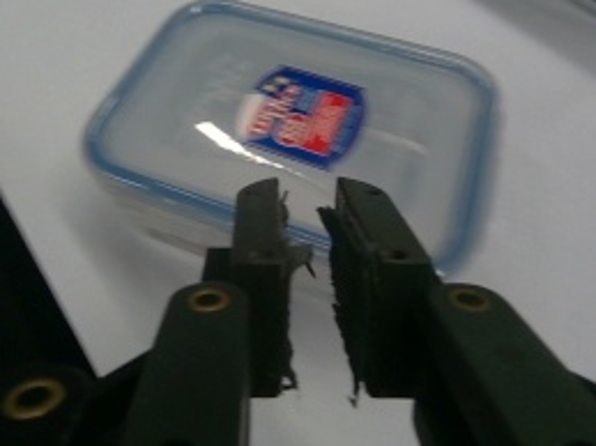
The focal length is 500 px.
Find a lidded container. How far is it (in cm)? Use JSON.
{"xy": [293, 129], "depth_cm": 16.0}
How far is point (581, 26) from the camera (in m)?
0.26
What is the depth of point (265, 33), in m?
0.18
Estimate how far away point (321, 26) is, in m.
0.18
